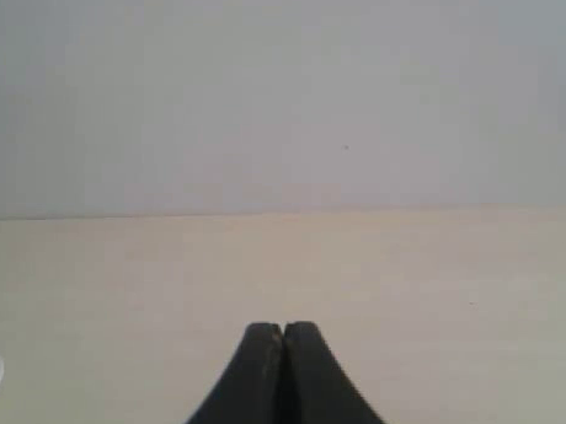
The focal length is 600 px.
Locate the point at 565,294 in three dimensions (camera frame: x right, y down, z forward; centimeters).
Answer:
(25.2, 7.3, 54.9)

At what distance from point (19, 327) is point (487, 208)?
51.9 cm

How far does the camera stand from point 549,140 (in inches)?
26.65

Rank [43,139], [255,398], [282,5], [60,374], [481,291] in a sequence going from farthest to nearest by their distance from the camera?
[43,139], [282,5], [481,291], [60,374], [255,398]

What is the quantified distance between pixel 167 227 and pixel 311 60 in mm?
241

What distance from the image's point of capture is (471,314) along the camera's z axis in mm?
520

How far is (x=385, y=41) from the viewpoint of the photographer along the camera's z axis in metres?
0.62

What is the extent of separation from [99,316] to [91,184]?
0.22 meters

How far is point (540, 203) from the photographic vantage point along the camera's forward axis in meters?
0.71

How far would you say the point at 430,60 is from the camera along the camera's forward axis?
63.3 cm

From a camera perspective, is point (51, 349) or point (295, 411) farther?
point (51, 349)

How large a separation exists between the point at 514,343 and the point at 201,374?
24.5 centimetres

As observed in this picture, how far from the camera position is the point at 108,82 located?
636 millimetres

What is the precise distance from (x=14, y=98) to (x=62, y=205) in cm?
12.9

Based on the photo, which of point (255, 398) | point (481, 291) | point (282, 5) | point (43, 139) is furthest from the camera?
point (43, 139)

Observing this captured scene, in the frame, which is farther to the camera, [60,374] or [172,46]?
[172,46]

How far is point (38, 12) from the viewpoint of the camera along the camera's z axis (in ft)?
1.98

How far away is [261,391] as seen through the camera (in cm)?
8.9

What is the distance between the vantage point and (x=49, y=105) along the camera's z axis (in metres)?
0.65

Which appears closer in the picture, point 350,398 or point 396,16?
point 350,398

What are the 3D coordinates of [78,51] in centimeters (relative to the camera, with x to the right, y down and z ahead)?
(-21.0, -16.5, 62.0)

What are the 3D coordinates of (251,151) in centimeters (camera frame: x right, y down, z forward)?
(-3.5, -6.7, 67.4)

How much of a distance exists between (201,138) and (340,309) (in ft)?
0.84
